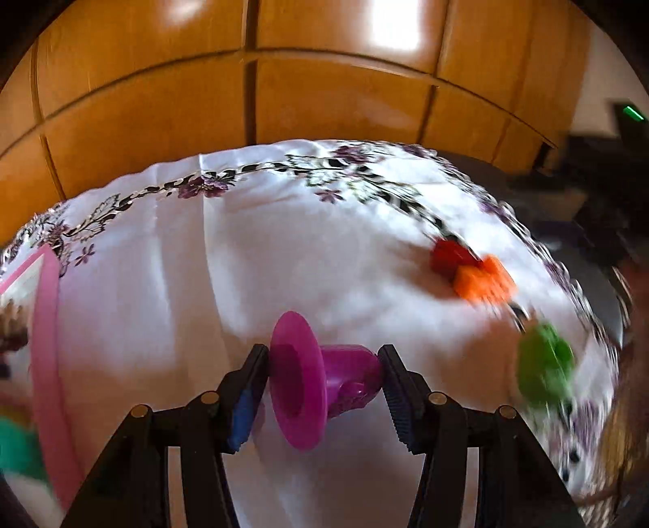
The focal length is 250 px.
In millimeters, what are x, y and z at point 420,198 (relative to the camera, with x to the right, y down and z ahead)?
(115, -100, 265)

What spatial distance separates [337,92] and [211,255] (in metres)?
0.370

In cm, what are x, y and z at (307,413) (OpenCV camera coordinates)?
(-0.5, 4.2, 7.3)

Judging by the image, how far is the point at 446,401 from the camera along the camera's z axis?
0.226ft

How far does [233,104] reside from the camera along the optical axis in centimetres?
29.6

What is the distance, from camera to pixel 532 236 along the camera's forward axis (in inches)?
10.48

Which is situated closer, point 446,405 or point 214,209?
point 446,405

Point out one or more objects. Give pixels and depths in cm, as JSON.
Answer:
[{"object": "white cloth", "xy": [243, 252], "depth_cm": 17.7}]

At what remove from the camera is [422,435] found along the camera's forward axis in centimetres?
6.1

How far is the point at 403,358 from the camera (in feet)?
0.448

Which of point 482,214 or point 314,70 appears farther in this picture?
point 314,70

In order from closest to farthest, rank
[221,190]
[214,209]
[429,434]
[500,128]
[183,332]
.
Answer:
[429,434] → [183,332] → [214,209] → [221,190] → [500,128]

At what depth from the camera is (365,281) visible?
0.174 meters

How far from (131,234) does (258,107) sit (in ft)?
0.934

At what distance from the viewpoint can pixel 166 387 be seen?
0.106m

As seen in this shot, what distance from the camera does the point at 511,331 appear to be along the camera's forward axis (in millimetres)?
155

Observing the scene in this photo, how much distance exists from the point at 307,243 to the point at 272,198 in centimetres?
7.2
